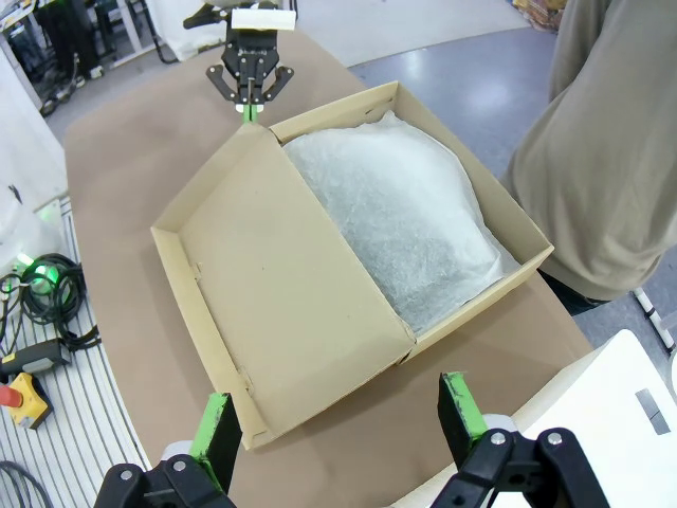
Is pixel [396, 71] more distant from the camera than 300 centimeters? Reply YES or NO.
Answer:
NO
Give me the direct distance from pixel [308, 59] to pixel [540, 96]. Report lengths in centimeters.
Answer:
152.5
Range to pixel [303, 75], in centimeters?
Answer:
69.0
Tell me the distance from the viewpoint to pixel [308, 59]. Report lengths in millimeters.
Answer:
710
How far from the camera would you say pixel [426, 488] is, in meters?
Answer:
0.363
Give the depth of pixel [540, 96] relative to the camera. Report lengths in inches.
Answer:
65.0
